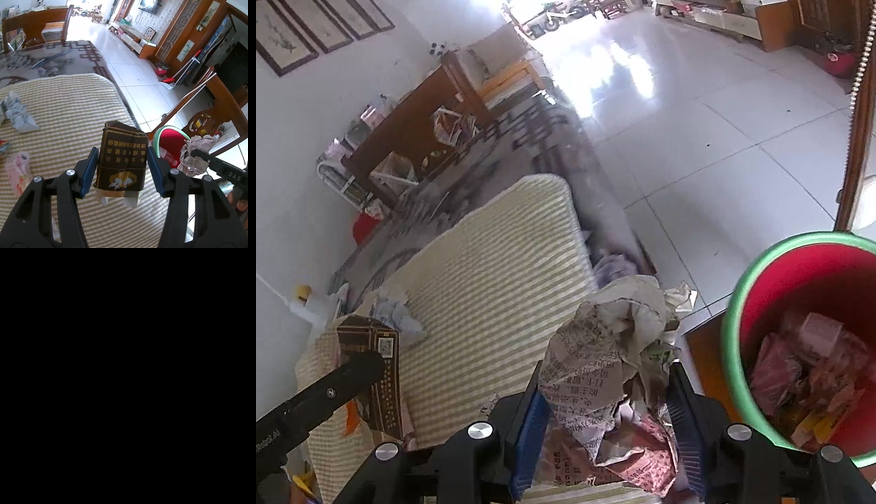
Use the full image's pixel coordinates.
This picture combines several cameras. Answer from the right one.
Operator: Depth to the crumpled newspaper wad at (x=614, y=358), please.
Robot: Its depth is about 9.2 cm.
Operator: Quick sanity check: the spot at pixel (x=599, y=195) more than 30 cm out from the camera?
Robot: Yes
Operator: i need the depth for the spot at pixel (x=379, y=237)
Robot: Roughly 73.5 cm.
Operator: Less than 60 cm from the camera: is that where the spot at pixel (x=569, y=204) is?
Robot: Yes
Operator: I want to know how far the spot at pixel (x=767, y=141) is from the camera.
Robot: The camera is 121.0 cm from the spot at pixel (x=767, y=141).
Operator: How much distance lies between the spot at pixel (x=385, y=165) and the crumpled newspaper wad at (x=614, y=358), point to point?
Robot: Just about 135.8 cm.
